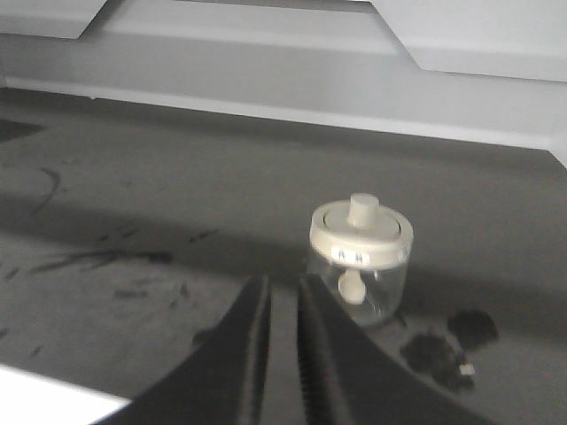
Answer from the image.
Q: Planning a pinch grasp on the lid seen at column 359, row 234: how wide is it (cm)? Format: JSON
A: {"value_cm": 8.3}
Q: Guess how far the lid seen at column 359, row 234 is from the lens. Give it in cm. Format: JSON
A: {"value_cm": 34.3}
